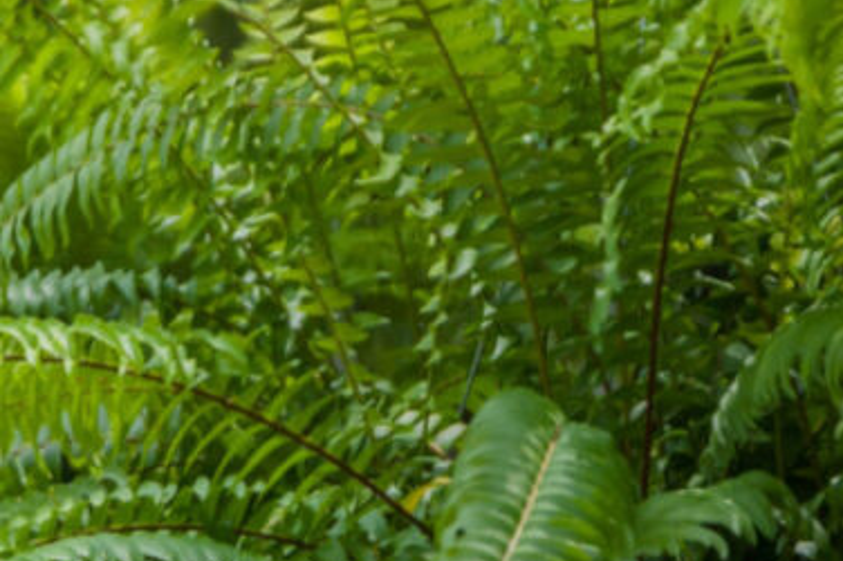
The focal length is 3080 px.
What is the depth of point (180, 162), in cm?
160.2
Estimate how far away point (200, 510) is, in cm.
149.0
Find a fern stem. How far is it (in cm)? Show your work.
Position in the image: (667, 256)
Endpoints: (644, 494), (725, 37)
Apparent span = √((725 − 644)² + (494 − 37)²) = 464 px
True span ≈ 21.6 cm
Depth = focal length × true span ÷ apparent span = 3080 × 21.6 ÷ 464 = 143.4 cm
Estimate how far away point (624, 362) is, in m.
1.519
